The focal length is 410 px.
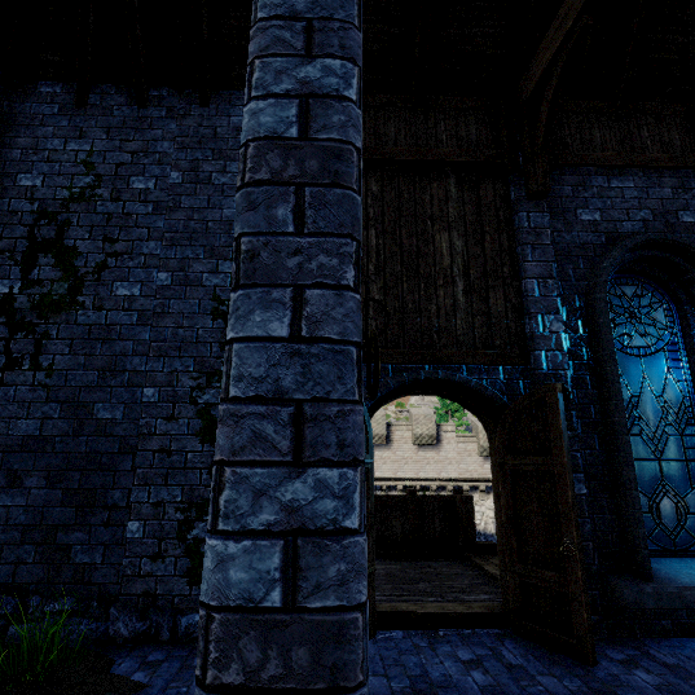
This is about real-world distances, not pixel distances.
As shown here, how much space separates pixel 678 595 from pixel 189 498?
5.25m

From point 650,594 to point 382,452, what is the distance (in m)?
21.2

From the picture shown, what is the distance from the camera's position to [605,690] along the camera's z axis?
3.60 m

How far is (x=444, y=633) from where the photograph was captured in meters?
4.58

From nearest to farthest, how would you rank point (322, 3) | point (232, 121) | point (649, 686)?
point (322, 3) < point (649, 686) < point (232, 121)

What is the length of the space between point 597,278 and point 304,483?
18.0ft

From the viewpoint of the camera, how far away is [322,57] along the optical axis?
1665 millimetres

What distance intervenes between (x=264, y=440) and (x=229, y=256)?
14.9ft

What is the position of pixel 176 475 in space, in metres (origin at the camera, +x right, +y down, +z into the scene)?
(-1.97, 1.47, 4.68)

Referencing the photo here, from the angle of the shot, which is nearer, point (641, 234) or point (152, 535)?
point (152, 535)

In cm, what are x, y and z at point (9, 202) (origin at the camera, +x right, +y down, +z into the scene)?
(-454, -194, 535)

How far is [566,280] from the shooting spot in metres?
5.62

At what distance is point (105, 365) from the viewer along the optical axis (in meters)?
4.93

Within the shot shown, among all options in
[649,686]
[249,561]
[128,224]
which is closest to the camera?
[249,561]

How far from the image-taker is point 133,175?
5572 mm

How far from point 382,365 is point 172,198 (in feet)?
11.9

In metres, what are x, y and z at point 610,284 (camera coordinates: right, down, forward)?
(3.75, -0.91, 6.10)

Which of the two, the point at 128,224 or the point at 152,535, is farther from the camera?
the point at 128,224

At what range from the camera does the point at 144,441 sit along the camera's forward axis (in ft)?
15.6

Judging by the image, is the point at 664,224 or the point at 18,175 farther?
the point at 664,224

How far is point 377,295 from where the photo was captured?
17.9 feet

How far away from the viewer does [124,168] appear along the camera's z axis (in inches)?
220

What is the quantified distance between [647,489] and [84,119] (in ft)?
29.8
